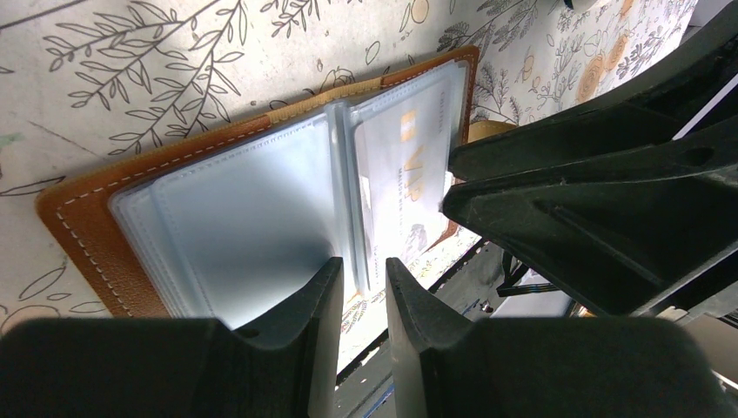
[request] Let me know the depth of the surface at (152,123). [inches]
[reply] roughly 3.6 inches
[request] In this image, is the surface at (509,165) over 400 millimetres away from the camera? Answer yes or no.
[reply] no
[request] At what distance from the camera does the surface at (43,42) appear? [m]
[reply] roughly 0.073 metres
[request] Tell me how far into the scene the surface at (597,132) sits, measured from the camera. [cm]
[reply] roughly 15.2 centimetres
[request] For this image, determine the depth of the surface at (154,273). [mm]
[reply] roughly 97 millimetres
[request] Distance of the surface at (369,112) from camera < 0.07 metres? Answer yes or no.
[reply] no
